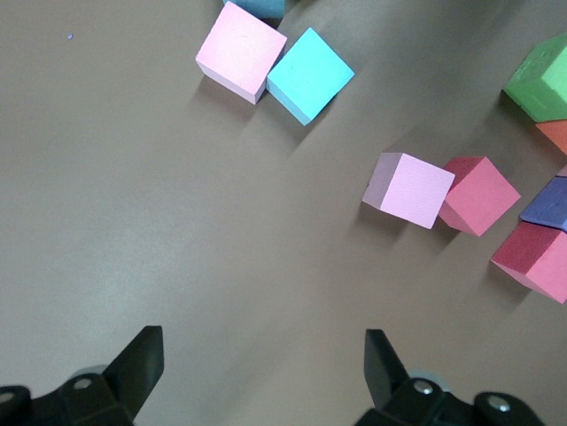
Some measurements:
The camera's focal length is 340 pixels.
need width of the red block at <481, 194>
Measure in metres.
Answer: 0.077
